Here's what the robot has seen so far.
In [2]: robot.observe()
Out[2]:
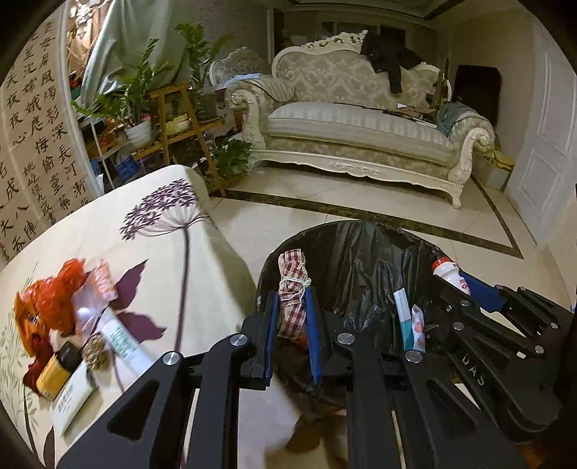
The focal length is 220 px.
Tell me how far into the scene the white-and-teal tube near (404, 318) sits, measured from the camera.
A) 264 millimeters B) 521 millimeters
A

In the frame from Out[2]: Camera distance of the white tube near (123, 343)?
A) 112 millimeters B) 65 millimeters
A

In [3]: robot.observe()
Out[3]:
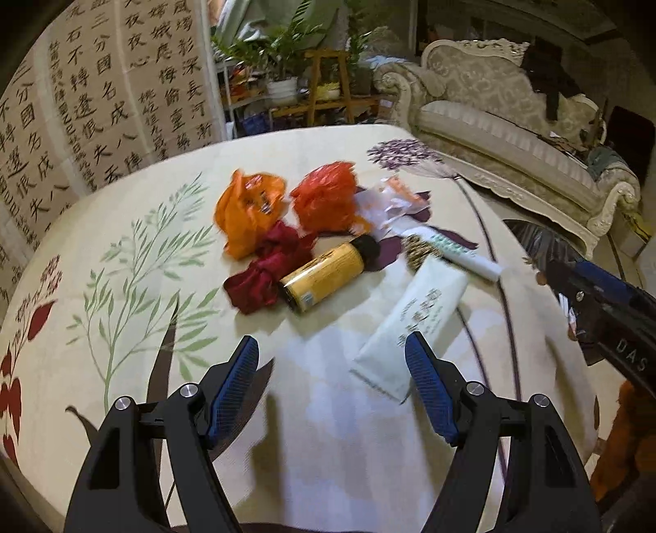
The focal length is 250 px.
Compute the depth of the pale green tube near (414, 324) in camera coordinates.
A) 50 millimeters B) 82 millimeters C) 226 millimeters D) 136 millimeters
D

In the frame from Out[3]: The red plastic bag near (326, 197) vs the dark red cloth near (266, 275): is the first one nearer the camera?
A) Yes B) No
B

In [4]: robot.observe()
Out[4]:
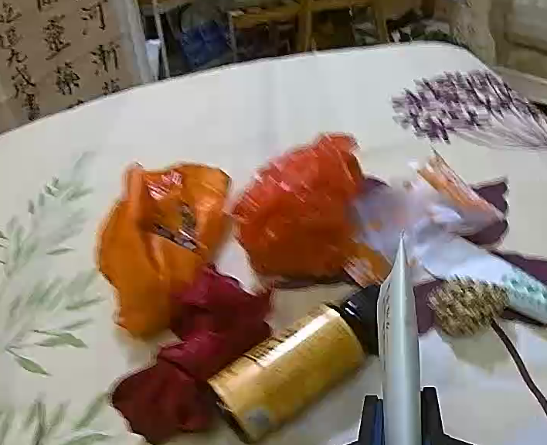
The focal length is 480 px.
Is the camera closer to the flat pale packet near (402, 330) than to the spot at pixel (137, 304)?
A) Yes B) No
A

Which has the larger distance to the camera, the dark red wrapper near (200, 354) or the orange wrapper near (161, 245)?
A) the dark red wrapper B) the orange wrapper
B

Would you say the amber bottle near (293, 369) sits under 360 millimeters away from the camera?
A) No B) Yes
B

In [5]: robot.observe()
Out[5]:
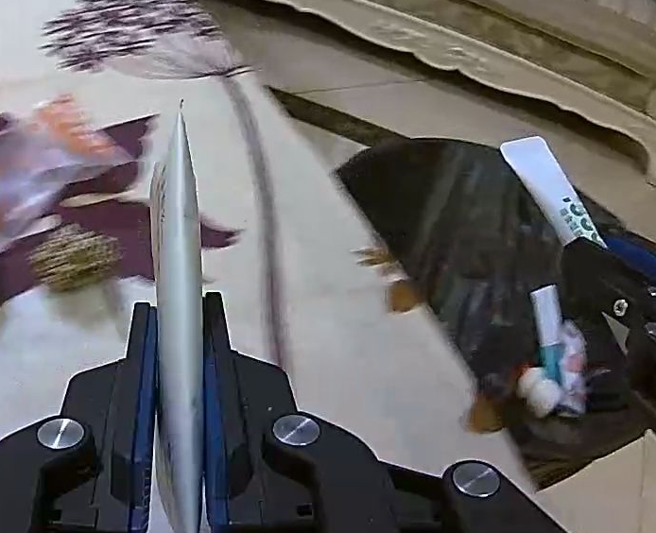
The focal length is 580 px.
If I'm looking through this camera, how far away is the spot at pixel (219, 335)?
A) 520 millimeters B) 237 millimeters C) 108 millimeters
C

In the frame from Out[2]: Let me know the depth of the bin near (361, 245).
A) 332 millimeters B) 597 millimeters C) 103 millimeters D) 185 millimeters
A

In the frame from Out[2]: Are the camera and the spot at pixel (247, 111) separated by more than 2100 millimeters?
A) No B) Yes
A

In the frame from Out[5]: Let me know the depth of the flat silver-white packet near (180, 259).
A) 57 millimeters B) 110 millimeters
B

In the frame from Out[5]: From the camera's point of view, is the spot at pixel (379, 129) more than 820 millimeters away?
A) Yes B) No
A

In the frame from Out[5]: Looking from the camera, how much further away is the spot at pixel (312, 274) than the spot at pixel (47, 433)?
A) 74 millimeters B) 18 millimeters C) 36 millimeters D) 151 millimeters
D

